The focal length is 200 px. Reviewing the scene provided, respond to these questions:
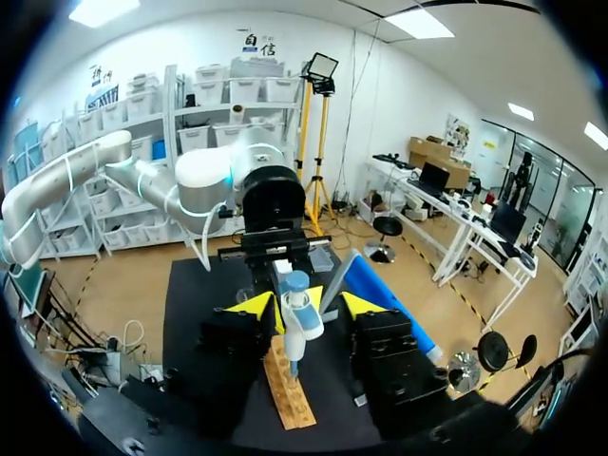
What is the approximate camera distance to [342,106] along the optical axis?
221.5 cm

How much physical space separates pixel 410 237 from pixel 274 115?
2167 mm

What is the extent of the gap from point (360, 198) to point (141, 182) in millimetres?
3007

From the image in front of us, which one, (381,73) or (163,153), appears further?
(381,73)

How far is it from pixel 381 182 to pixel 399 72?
1865 mm

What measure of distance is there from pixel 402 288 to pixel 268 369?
5.265ft

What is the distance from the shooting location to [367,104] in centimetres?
230.9

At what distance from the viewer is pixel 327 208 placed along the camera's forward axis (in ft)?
9.07

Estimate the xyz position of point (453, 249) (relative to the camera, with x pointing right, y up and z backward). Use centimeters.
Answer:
(132.5, -24.5, -146.7)

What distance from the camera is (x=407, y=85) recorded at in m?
2.32

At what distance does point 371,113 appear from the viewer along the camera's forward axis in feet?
7.89

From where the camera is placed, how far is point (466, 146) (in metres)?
3.49

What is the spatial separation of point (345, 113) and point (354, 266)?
7.900 ft

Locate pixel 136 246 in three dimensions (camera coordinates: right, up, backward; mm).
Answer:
(-1930, -269, -1622)

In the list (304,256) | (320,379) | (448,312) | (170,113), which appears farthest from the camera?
(448,312)

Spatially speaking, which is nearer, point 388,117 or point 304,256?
point 304,256

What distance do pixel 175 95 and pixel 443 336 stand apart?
118.31 inches

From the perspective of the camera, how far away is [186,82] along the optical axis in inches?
55.40

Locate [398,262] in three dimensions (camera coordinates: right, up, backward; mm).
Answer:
(965, -429, -1965)

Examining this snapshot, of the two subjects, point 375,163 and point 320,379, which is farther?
point 375,163

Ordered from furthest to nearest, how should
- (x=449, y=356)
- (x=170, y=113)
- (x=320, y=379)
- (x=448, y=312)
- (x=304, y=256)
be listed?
(x=448, y=312), (x=170, y=113), (x=449, y=356), (x=320, y=379), (x=304, y=256)

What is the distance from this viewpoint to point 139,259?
1576mm

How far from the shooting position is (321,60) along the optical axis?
1.20 m
